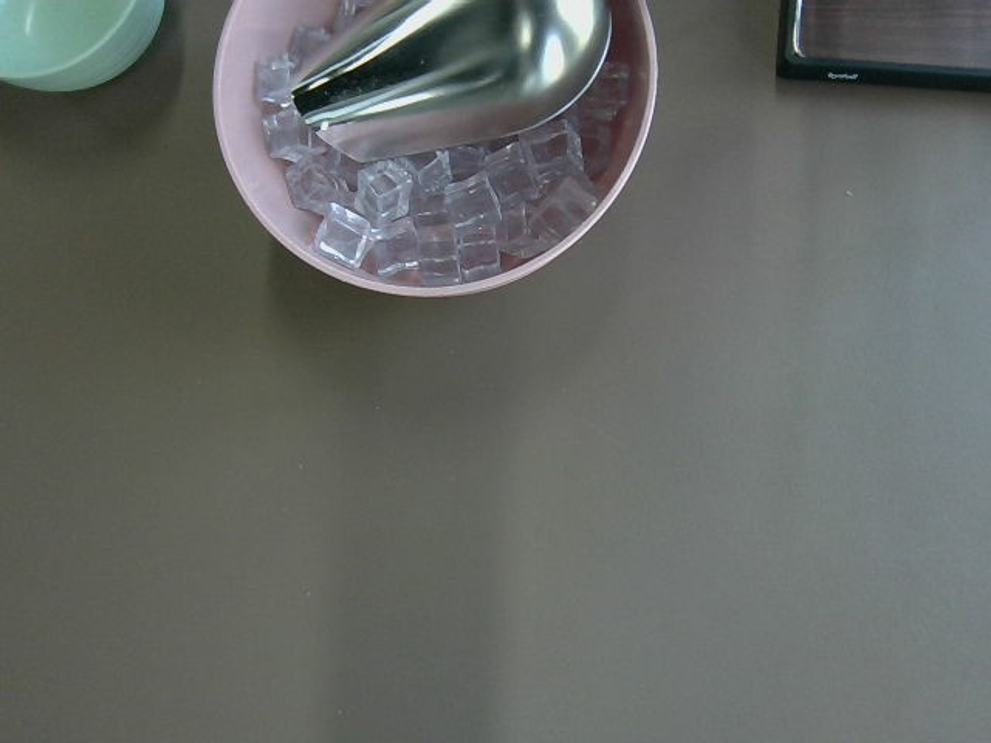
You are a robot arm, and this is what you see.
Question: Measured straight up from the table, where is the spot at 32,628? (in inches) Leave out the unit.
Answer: 0.0

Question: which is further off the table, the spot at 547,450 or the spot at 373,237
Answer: spot at 373,237

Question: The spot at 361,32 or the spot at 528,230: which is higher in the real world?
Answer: spot at 361,32

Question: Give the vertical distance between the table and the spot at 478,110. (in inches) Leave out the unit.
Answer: 3.2

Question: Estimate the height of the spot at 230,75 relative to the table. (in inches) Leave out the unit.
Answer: 3.4

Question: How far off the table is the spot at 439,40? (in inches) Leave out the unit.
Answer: 3.7

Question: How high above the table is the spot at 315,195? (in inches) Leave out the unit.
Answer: 2.3

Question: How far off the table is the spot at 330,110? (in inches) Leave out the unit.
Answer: 3.2

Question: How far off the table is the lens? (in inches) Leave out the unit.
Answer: 15.6

